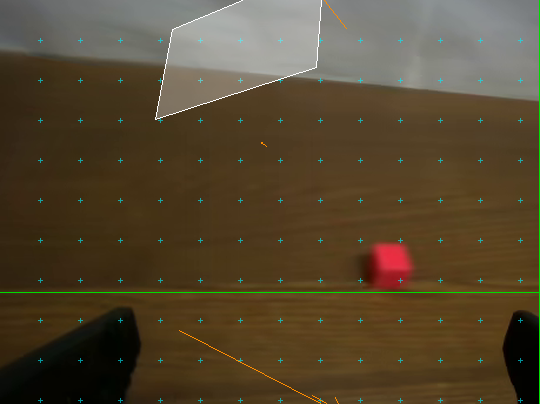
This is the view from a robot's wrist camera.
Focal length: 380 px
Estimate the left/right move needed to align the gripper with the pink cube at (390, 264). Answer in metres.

0.047 m right.

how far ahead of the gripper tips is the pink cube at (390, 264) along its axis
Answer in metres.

0.181 m.

